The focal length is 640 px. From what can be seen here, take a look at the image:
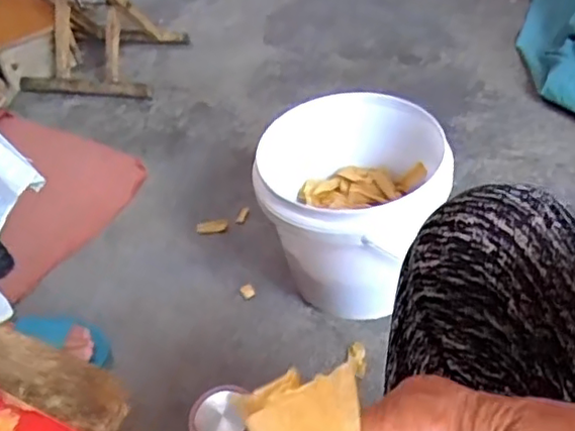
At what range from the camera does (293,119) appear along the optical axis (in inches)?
37.65

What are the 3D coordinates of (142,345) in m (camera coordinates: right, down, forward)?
(-0.204, 0.184, 0.925)

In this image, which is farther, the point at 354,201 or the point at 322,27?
the point at 322,27

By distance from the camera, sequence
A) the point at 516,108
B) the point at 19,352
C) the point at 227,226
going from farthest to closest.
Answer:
the point at 516,108, the point at 227,226, the point at 19,352

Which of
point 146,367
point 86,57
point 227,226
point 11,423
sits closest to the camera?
point 11,423

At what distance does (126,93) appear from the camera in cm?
133.9

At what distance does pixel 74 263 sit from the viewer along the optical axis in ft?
3.39

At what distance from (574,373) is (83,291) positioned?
800 mm

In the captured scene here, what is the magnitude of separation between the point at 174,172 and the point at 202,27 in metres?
0.49

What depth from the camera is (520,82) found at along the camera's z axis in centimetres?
126.4

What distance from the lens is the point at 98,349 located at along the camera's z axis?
0.91 meters

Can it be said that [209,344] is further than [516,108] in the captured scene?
No

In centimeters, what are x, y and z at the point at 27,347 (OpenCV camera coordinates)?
(-15.4, 7.9, 39.3)

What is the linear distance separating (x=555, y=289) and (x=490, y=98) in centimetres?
94.5

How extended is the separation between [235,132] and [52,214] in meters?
0.36

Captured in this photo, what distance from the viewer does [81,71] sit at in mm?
1412

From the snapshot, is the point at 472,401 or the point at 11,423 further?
the point at 11,423

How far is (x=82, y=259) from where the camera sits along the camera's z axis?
104.2cm

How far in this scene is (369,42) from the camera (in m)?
1.46

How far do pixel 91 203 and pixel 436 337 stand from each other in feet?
2.76

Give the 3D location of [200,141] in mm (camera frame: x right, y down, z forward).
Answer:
(-163, -139, 1224)

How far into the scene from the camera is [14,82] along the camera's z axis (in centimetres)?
140.0

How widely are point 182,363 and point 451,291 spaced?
57.4 cm
